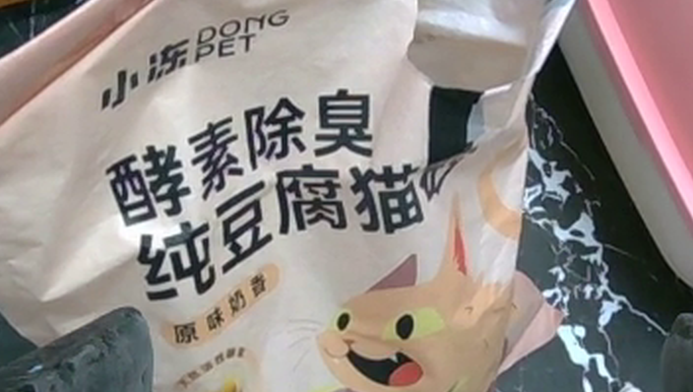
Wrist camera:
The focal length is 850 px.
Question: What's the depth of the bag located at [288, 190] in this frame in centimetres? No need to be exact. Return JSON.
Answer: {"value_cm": 31}

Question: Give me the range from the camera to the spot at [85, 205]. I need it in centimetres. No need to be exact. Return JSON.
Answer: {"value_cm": 27}

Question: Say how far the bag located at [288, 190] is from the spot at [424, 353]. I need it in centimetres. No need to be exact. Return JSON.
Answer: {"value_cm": 9}

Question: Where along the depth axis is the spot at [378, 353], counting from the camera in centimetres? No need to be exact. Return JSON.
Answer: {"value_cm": 35}

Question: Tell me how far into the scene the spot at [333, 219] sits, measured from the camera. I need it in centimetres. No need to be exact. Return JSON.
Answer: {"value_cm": 31}

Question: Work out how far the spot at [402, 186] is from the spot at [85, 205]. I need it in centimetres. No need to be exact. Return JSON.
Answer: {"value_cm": 10}

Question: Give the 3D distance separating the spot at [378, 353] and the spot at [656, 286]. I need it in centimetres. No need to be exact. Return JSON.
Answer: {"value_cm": 24}

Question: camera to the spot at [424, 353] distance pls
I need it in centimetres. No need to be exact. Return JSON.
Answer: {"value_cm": 34}

